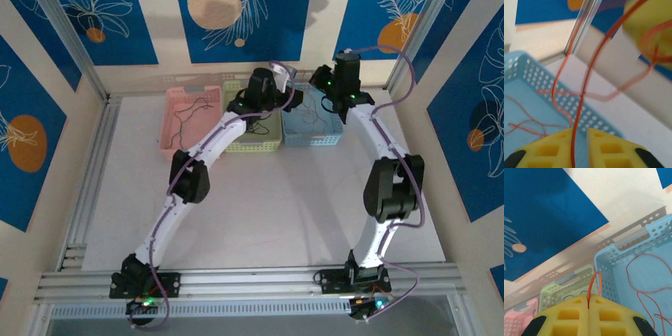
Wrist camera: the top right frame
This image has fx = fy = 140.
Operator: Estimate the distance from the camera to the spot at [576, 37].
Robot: 20.7 inches
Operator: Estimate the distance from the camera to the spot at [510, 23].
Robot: 10.6 inches
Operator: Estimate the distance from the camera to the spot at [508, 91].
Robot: 11.8 inches
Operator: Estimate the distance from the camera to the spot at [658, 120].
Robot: 19.9 inches
